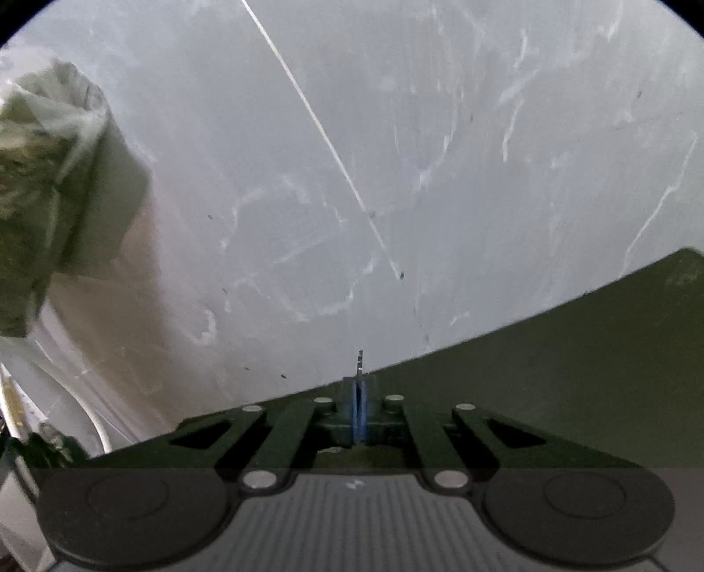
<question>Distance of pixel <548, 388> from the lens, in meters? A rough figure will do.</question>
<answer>Close to 0.20 meters.</answer>
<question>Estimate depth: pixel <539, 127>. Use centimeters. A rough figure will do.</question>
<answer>Roughly 18 centimeters.</answer>
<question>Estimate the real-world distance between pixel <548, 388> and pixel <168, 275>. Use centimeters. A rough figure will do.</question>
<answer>Roughly 34 centimeters.</answer>
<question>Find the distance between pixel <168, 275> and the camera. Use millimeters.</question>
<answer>Estimated at 280 millimeters.</answer>
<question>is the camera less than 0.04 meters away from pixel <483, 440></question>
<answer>Nope.</answer>
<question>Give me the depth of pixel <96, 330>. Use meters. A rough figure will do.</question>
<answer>0.34 meters.</answer>
